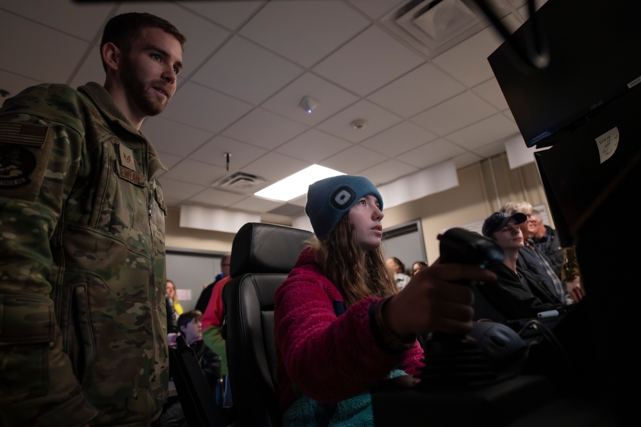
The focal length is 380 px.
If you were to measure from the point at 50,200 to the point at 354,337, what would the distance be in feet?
2.15

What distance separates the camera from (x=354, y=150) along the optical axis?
13.9ft

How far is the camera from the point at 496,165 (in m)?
4.85

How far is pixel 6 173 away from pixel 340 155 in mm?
3758

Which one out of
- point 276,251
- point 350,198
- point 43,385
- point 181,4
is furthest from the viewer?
point 181,4

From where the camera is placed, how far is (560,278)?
2.75m

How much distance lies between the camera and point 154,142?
3.73 metres

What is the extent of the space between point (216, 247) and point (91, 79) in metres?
3.87

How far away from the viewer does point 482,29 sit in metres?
2.61

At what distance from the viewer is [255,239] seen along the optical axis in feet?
4.39

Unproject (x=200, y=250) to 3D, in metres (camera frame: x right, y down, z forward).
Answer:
(-1.94, 0.60, 6.11)

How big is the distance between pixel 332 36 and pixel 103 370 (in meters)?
2.39

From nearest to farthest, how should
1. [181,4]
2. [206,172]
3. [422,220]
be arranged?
[181,4] → [206,172] → [422,220]

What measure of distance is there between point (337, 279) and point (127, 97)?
0.80 m

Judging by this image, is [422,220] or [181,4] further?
[422,220]

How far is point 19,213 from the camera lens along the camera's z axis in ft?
2.28

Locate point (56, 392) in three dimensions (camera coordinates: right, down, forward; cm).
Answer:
(-46, 31, 66)

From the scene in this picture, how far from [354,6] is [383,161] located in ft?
7.99

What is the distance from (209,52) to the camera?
2.60 metres

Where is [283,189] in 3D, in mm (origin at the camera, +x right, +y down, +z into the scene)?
(-509, -336, 5234)

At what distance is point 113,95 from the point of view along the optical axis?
3.59ft

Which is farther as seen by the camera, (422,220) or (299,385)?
(422,220)
